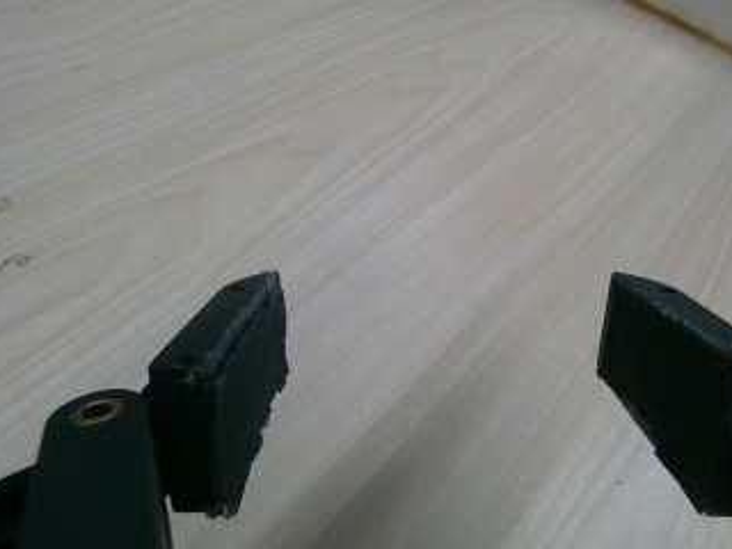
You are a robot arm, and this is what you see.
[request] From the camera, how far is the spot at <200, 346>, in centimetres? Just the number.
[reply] 7.2
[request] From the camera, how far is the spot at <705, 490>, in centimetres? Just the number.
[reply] 7.0
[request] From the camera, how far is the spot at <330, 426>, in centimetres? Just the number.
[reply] 14.9
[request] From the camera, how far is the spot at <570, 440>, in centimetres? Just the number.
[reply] 15.3
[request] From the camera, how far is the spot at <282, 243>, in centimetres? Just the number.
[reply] 18.5
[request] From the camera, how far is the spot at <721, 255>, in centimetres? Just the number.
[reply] 20.6
